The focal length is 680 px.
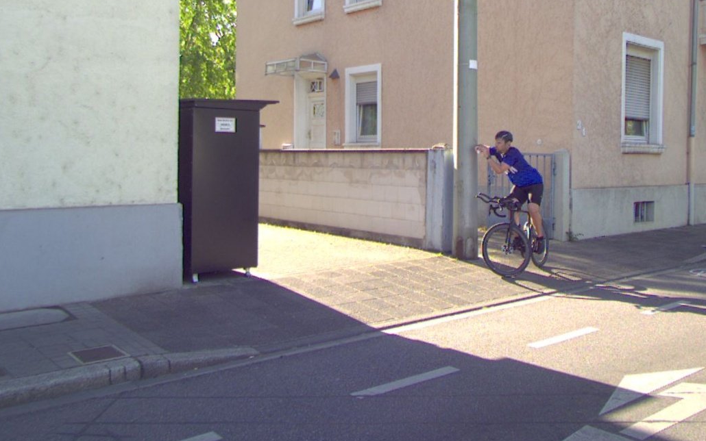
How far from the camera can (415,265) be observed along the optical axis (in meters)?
8.87

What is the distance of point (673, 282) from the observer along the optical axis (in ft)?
28.5

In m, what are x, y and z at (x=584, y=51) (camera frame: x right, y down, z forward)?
(4.15, -2.93, 12.06)

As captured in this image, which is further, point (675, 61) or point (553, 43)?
point (675, 61)

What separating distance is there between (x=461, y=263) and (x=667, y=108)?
7.71m

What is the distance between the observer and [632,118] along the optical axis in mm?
14170

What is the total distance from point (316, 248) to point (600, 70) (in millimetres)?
6506

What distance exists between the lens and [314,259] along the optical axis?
897cm

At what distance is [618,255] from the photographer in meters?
10.6

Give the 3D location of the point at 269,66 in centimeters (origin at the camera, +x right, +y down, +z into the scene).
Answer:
(-243, -427, 1934)

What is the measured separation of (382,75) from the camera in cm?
1567

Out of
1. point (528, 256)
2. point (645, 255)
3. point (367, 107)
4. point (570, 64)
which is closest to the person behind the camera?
point (528, 256)

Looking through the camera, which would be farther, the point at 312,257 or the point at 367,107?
the point at 367,107

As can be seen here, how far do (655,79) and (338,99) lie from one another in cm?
730

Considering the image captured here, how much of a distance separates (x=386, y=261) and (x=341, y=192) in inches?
117

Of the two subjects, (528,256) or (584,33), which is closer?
(528,256)

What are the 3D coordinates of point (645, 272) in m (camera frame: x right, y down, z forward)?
(4.04, 0.69, 9.53)

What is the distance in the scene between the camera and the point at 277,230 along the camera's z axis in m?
12.0

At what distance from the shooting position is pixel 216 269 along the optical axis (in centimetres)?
815

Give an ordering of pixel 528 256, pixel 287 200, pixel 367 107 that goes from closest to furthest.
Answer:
1. pixel 528 256
2. pixel 287 200
3. pixel 367 107

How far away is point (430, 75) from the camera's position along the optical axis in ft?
47.8

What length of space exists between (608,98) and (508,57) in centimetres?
201

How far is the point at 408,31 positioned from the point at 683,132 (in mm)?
6351
